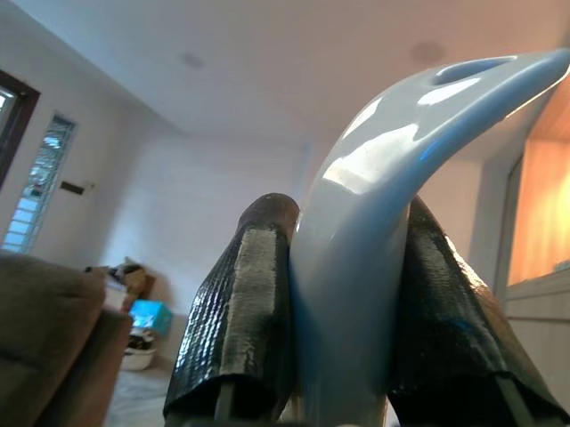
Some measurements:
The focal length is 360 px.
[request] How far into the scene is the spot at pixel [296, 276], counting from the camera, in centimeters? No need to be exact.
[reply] Around 6cm.
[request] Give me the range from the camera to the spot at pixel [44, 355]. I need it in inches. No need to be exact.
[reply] Around 31in.
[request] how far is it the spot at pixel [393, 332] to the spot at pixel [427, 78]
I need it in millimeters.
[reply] Around 47mm.
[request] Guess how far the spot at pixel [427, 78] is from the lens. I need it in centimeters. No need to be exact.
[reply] Around 7cm.
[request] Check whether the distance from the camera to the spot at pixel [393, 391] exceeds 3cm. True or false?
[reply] True.
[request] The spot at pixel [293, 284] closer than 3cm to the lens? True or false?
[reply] False.
